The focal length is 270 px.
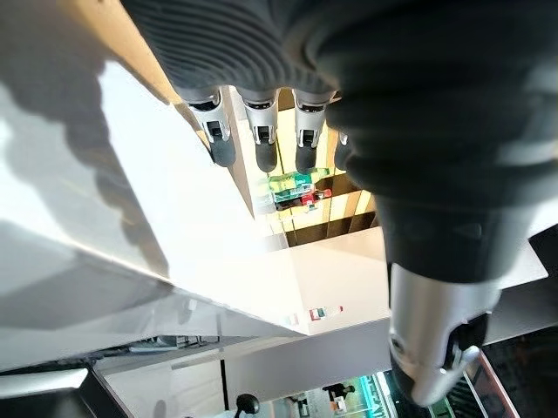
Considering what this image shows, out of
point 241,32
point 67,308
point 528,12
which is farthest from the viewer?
point 67,308

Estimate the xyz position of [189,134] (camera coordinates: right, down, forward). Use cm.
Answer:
(-5.9, -5.6, 16.9)

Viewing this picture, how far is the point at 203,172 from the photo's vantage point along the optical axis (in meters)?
0.168

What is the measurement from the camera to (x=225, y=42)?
6.9 cm

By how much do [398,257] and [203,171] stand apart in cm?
13.1

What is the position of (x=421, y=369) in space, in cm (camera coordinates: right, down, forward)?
(5.5, 5.9, 11.0)

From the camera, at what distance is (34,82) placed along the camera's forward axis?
6.5cm

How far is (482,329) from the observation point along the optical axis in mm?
89

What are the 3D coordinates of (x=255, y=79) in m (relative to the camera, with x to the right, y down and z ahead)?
(-0.009, -0.044, 0.082)

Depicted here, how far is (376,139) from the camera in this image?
6.2 centimetres

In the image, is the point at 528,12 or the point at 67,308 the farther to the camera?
the point at 67,308

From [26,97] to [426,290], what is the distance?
111mm

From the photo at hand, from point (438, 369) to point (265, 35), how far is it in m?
0.127

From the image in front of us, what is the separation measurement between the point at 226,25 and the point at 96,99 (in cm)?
5.1

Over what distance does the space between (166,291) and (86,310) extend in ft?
0.100

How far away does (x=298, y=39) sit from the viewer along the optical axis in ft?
0.197

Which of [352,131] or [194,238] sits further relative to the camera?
[194,238]

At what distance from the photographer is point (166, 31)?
69 mm

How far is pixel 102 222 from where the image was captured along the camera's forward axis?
6.7cm

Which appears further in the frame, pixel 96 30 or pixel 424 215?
pixel 96 30

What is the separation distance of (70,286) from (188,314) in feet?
0.203

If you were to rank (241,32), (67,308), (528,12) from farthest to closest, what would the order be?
(67,308) > (241,32) > (528,12)

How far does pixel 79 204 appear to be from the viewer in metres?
0.062
